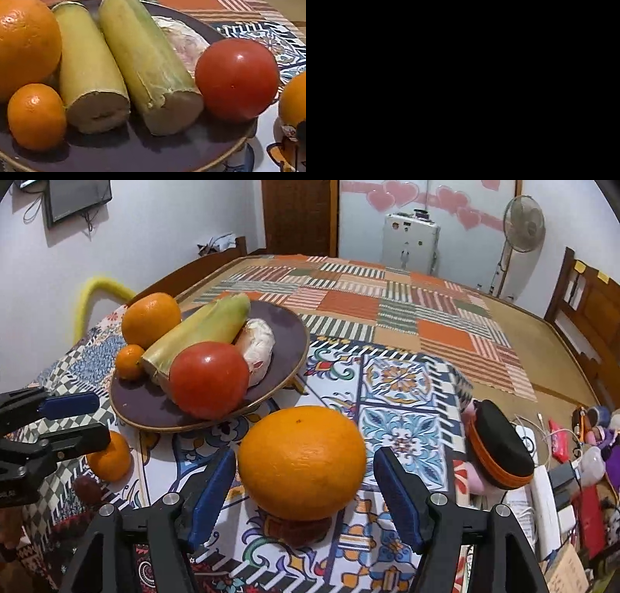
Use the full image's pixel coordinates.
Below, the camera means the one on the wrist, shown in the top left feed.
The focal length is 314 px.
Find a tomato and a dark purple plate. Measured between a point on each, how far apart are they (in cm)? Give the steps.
Tomato: pixel (237, 78), depth ≈ 15.5 cm
Dark purple plate: pixel (110, 165), depth ≈ 15.7 cm
Offset across the image ≈ 7.8 cm
Depth offset = 15.7 - 15.5 = 0.2 cm
Straight-line distance = sqrt(offset across the image^2 + depth offset^2) = sqrt(7.8^2 + 0.2^2) = 7.8 cm
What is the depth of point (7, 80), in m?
0.150
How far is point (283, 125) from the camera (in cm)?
19.2
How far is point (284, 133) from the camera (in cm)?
21.2
